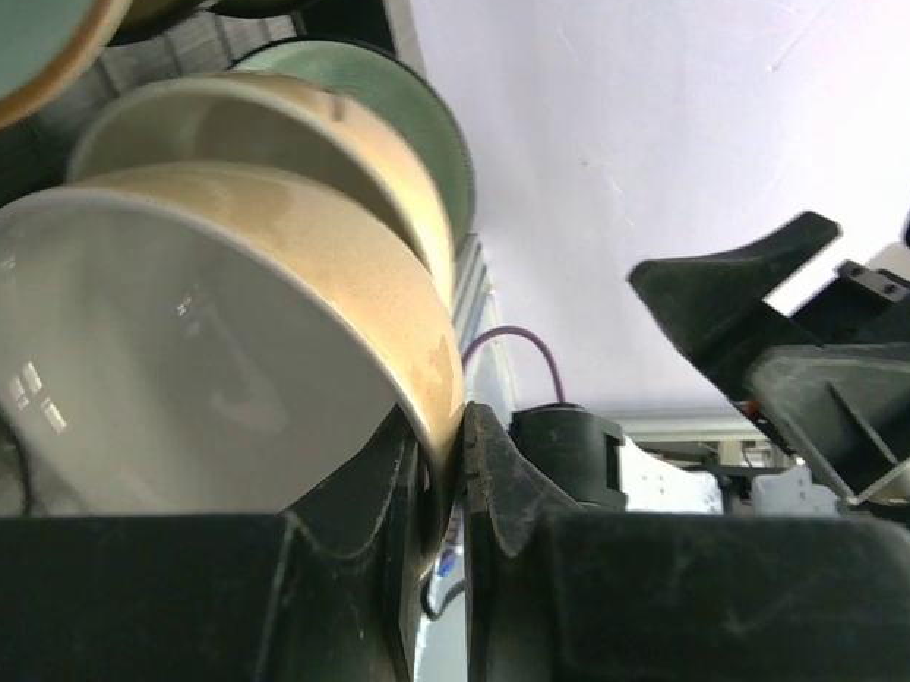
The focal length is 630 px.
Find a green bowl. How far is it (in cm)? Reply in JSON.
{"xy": [343, 66], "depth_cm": 22.1}
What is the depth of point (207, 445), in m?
0.178
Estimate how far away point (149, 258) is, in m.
0.153
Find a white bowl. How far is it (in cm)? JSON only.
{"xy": [205, 319], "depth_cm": 17.1}
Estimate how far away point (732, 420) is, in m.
0.809
